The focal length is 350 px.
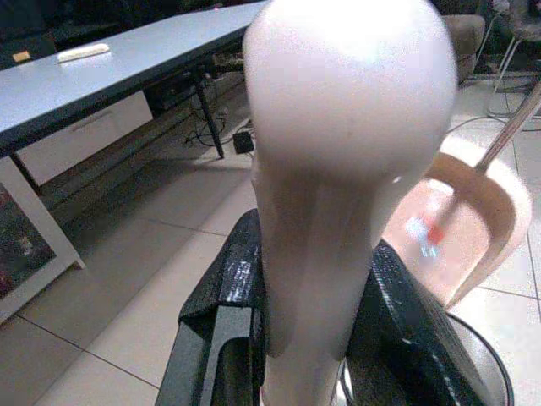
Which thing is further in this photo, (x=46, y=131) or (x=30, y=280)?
(x=30, y=280)

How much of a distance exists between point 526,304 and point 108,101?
3.228 feet

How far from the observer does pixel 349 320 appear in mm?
66

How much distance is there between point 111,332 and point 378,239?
1064 mm

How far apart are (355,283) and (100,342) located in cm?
105.7

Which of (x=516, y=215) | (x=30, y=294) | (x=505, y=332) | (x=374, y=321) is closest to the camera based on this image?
(x=374, y=321)

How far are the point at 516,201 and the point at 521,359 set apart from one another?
1.795ft

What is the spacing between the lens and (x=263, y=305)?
0.067 meters

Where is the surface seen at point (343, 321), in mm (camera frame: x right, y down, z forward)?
(13, 22, 65)

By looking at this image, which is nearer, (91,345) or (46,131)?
(46,131)

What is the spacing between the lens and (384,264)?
0.068 meters

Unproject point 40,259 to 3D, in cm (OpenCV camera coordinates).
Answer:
(-77.8, 18.7, 114.0)

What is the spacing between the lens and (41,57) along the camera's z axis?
3.550 feet

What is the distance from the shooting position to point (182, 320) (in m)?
0.066

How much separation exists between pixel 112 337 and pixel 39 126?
684 mm

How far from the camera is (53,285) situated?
116.5 centimetres

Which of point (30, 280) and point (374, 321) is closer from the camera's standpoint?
point (374, 321)

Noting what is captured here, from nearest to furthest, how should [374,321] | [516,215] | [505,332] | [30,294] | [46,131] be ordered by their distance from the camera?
[374,321], [516,215], [46,131], [505,332], [30,294]

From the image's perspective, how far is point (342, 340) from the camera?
6.8 cm

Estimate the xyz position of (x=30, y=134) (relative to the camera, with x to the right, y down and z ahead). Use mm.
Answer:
(-320, -90, 450)

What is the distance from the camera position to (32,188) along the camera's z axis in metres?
1.112

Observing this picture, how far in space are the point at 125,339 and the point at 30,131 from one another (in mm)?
665

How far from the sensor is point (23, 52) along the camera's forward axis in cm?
103.8
